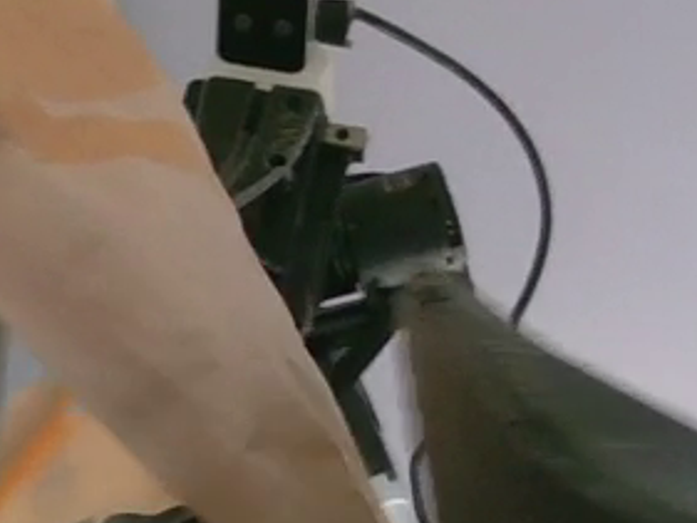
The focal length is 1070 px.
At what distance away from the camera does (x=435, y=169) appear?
520mm

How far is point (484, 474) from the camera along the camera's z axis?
10.3cm

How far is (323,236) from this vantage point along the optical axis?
43.9 centimetres

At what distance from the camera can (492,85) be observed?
32.77 inches

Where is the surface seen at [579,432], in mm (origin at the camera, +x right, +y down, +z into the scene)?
(18, 13, 90)

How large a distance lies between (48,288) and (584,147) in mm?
769

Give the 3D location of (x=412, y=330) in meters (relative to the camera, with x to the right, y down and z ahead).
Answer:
(0.007, 0.008, 0.133)

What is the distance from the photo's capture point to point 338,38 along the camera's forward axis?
0.467 m

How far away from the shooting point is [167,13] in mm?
795

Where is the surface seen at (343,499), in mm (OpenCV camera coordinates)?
(-1, 26, 120)

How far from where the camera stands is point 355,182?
0.520m

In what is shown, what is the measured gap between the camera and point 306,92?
1.439 ft

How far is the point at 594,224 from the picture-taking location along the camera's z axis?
0.870m
